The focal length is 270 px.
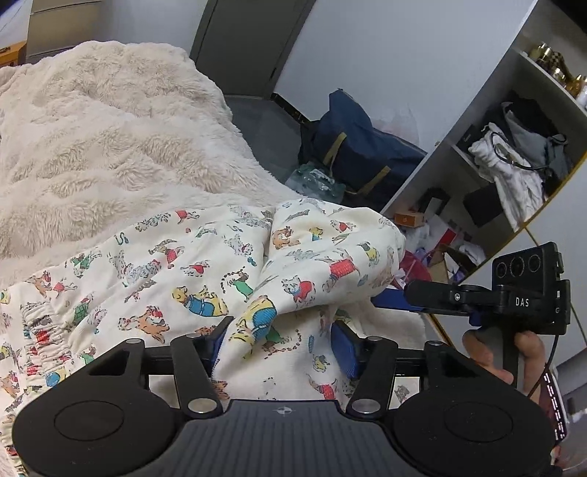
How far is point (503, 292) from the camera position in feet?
0.533

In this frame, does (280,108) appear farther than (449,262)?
Yes

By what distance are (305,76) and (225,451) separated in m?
2.343

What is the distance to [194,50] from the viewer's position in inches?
56.55

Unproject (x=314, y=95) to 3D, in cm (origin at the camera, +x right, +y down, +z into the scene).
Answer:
(23.2, -128.7, 184.4)

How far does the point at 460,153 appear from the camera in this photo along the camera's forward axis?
0.919 m

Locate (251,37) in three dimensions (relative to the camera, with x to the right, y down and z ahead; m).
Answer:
(-0.245, -1.678, 1.545)

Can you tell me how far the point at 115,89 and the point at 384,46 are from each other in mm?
1708

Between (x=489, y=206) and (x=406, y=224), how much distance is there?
452mm

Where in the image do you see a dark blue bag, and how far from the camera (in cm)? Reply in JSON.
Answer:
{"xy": [363, 154], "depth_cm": 113.4}

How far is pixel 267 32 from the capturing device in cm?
156.3

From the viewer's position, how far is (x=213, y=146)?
30.1 cm

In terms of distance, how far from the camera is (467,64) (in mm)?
972

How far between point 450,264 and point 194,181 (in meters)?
1.202

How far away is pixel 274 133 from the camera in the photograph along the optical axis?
70.90 inches

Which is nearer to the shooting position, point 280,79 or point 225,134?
point 225,134

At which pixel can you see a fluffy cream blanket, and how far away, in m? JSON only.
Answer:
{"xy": [110, 139], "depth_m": 0.244}

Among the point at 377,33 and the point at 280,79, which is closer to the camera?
the point at 377,33

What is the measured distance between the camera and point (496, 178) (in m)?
0.759
